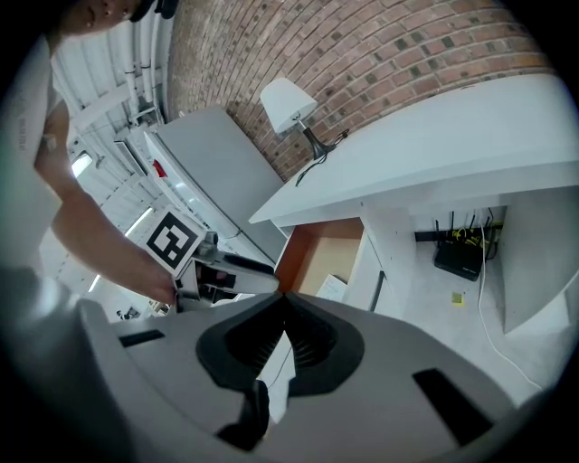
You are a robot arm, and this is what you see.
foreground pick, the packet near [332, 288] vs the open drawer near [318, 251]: the packet
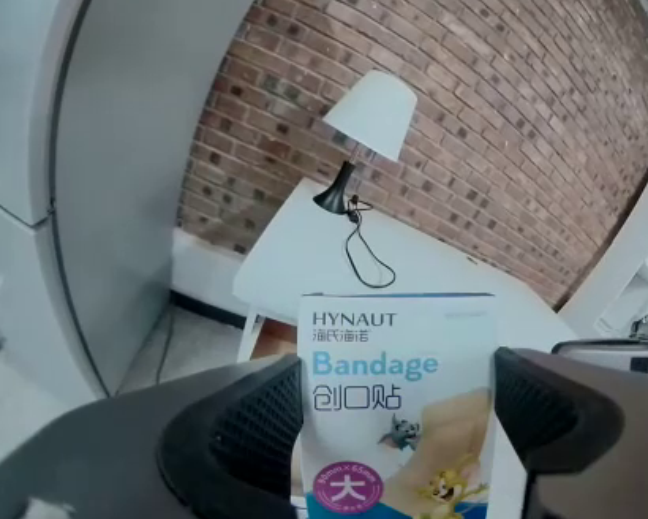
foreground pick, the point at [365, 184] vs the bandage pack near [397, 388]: the bandage pack near [397, 388]
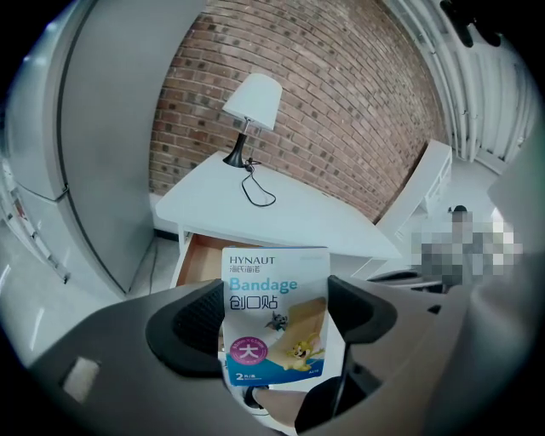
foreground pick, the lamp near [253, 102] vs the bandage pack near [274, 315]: the bandage pack
